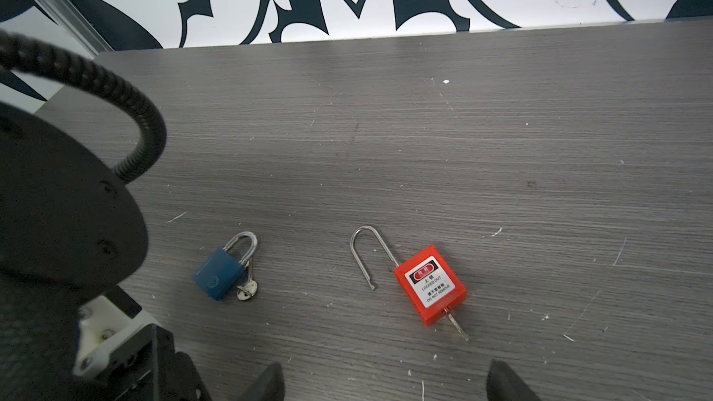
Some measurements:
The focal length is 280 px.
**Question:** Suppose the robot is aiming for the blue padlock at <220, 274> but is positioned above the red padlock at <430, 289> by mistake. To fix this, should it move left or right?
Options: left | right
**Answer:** left

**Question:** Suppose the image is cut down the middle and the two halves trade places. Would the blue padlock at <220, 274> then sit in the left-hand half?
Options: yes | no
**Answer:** no

